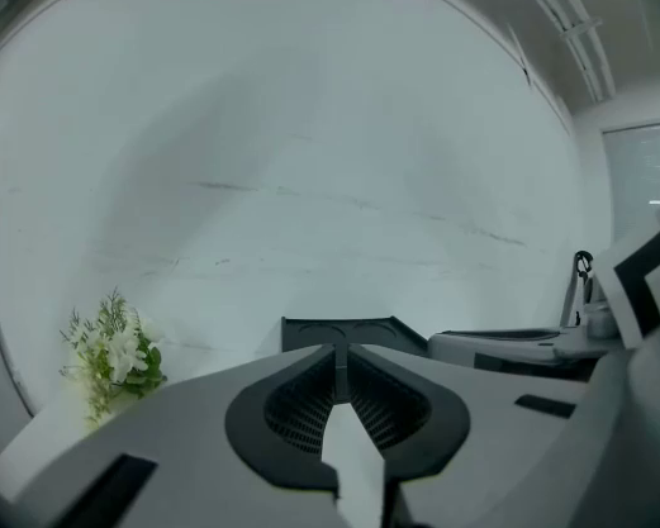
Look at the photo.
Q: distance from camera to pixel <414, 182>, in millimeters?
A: 368
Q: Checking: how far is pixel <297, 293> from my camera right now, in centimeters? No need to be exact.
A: 35
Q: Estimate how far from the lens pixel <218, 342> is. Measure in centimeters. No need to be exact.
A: 33
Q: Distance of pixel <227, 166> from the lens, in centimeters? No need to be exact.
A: 29
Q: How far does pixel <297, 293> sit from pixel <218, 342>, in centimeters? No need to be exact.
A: 18
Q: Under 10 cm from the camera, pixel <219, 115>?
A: no
